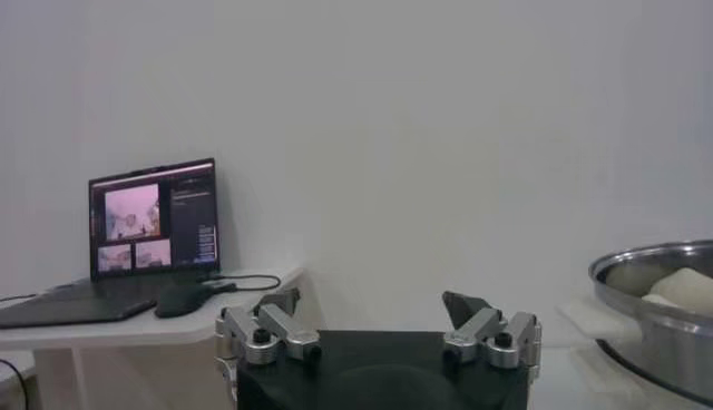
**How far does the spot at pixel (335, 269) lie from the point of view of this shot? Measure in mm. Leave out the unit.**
795

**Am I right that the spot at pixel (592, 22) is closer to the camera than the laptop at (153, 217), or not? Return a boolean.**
true

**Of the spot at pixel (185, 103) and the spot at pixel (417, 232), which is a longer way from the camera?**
spot at pixel (185, 103)

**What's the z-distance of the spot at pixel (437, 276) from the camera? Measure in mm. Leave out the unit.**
739

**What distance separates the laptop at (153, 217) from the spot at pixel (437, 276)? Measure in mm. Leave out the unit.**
666

